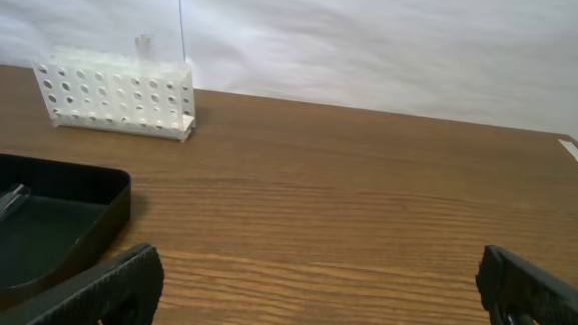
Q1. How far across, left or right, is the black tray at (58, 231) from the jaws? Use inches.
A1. Left by 9 in

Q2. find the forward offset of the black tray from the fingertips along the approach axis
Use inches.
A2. About 6 in

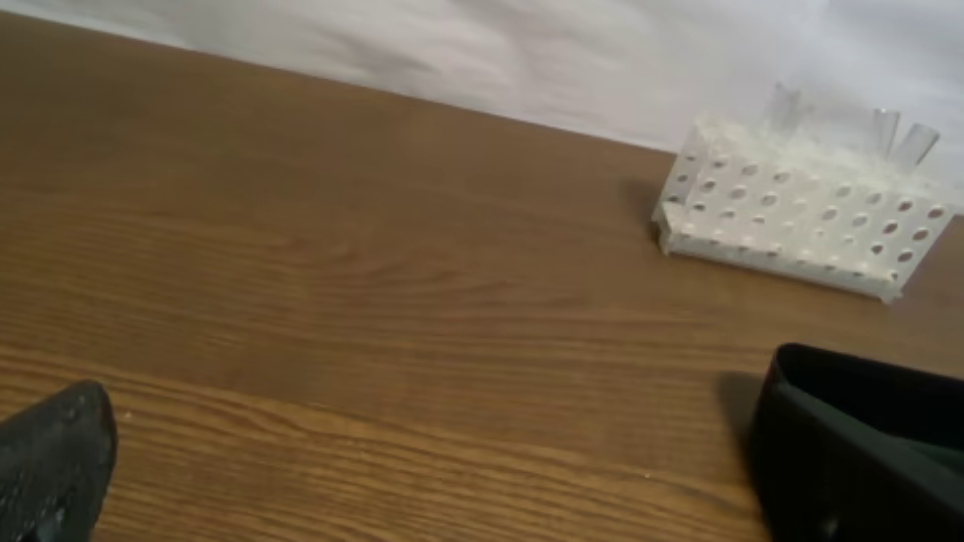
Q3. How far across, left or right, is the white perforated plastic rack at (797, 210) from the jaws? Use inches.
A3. Right by 9 in

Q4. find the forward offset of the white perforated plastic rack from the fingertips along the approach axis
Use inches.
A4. About 14 in

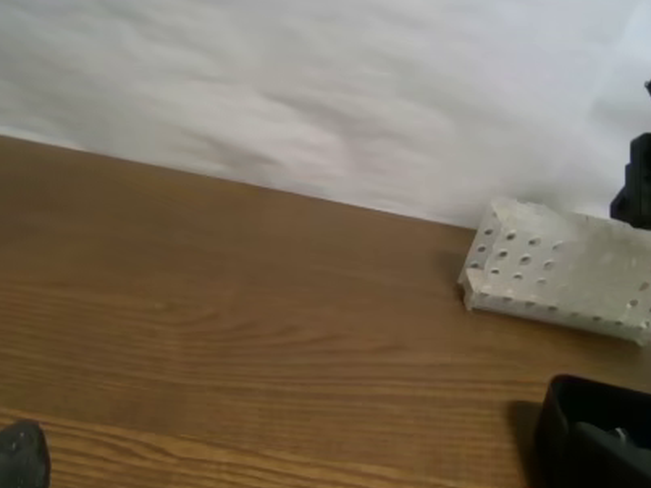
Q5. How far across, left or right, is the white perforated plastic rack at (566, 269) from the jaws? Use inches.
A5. Right by 8 in

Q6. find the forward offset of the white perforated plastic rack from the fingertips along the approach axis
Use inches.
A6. About 14 in

